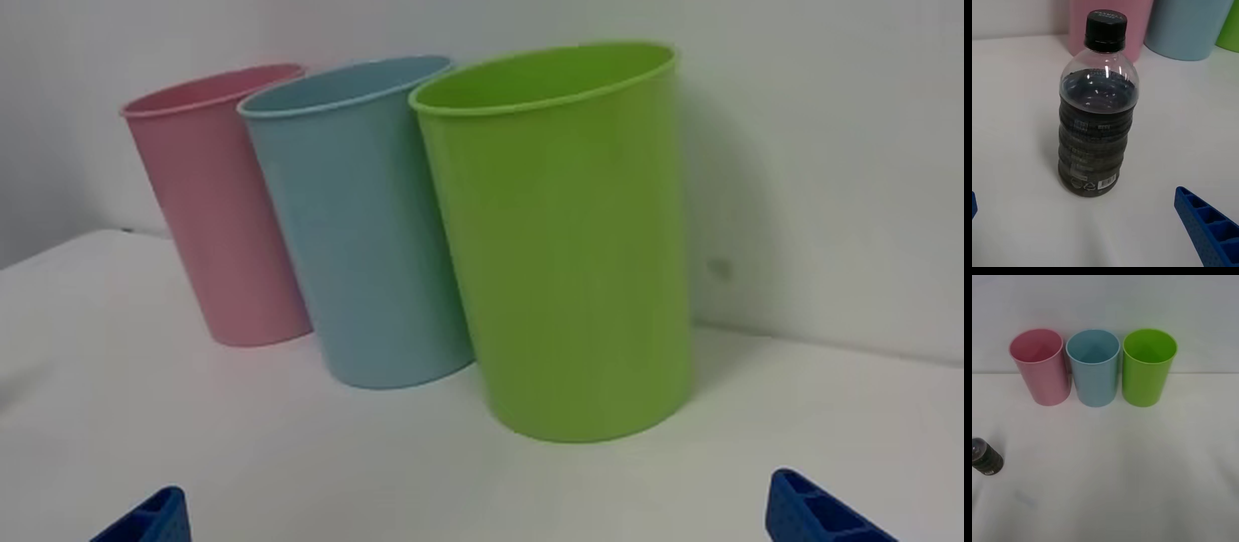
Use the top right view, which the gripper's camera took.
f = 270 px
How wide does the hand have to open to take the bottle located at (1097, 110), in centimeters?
Approximately 6.4cm.
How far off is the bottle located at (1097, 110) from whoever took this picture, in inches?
Approximately 8.3in.
